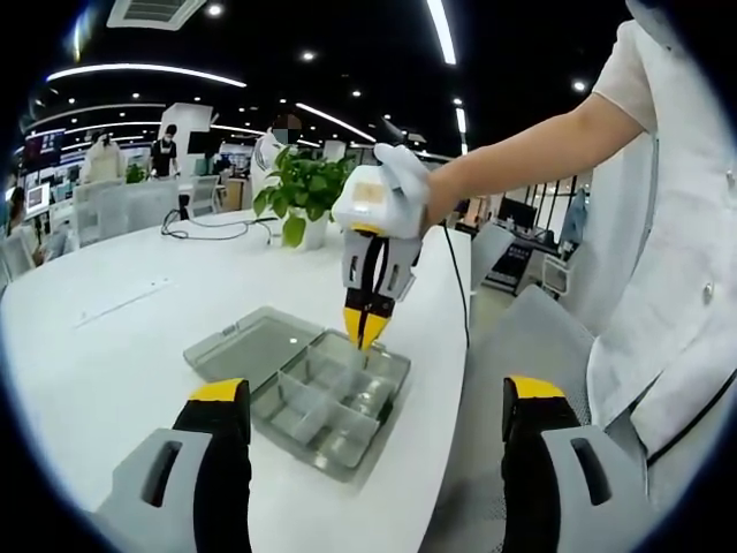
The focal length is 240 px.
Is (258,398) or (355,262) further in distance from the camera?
(355,262)

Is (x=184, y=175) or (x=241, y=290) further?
(x=184, y=175)

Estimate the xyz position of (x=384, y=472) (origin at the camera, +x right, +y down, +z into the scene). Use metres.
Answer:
(0.009, 0.185, 0.171)

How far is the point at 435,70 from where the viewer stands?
261.0 cm

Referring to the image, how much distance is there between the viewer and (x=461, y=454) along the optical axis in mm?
202

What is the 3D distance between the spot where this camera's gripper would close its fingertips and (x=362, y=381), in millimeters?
184

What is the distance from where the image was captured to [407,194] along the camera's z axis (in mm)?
172

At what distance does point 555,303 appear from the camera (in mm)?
257

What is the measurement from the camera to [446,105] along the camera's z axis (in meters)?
3.52

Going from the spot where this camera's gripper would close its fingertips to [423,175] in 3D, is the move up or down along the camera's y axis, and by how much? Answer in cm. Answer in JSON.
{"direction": "up", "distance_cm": 13.4}

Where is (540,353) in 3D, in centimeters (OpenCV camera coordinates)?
(19.8, 9.3, 22.8)

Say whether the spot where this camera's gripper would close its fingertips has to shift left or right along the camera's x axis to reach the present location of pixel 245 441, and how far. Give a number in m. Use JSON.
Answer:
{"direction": "left", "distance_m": 0.050}

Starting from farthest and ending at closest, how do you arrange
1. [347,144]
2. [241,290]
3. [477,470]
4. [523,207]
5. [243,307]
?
[347,144], [523,207], [241,290], [243,307], [477,470]

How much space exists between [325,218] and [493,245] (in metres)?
0.90

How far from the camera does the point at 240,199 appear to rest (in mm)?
4039

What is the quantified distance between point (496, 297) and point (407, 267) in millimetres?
2657

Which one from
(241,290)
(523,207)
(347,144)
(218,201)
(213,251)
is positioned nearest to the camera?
(241,290)

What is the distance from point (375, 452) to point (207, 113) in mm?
5949

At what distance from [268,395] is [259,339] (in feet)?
0.32

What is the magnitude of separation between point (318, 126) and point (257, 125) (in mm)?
1465

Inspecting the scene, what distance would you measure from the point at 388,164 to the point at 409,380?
26.2 cm

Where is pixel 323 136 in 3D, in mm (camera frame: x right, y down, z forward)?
(-1238, -3347, 5104)

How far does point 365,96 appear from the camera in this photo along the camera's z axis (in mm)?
3679

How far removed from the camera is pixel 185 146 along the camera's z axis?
2.45 m

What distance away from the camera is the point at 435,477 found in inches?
6.62

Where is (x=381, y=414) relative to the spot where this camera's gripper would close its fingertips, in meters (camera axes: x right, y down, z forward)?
(0.004, 0.071, 0.084)

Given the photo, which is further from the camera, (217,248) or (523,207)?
(523,207)
